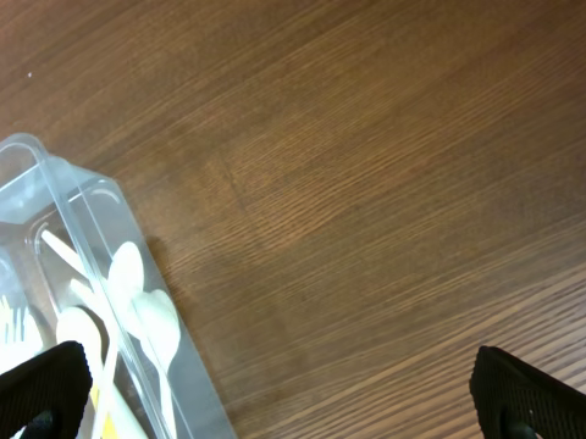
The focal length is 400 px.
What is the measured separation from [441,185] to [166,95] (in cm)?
24.9

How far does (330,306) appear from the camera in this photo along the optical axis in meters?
0.314

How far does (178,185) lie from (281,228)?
100 millimetres

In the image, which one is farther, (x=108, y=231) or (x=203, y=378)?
(x=108, y=231)

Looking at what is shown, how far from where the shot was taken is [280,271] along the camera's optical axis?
0.323 m

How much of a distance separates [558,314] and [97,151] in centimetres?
40.2

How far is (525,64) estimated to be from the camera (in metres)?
0.303

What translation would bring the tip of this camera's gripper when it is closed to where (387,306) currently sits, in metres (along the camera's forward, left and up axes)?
(0.211, -0.076, -0.032)

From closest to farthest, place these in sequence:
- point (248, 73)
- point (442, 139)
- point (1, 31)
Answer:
point (442, 139) < point (248, 73) < point (1, 31)

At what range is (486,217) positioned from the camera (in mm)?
299

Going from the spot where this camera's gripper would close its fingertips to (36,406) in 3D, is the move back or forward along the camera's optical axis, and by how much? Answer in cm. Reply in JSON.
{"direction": "back", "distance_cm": 2.1}

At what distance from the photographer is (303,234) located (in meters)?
0.322

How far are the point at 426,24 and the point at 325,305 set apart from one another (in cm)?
23.9

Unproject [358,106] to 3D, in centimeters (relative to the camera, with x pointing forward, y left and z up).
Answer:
(32.3, -5.3, 9.2)

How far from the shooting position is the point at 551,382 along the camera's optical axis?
0.074 metres

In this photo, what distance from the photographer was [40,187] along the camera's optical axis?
330mm

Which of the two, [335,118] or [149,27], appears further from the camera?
[149,27]

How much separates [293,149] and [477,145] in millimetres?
142

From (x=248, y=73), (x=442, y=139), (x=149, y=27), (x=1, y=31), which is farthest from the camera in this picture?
(x=1, y=31)

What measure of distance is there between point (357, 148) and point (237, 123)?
10.5 cm

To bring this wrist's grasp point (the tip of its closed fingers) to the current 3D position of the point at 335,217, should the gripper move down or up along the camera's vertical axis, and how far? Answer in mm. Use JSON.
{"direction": "up", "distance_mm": 36}

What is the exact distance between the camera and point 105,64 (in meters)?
0.371

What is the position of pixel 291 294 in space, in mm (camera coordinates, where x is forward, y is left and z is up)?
(320, 2, -60)

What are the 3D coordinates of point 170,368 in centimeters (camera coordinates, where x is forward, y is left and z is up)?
(33.2, 10.4, -12.7)

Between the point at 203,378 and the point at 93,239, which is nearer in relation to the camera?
the point at 203,378

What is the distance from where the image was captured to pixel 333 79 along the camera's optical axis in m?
0.329

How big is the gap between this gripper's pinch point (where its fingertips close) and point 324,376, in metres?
0.234
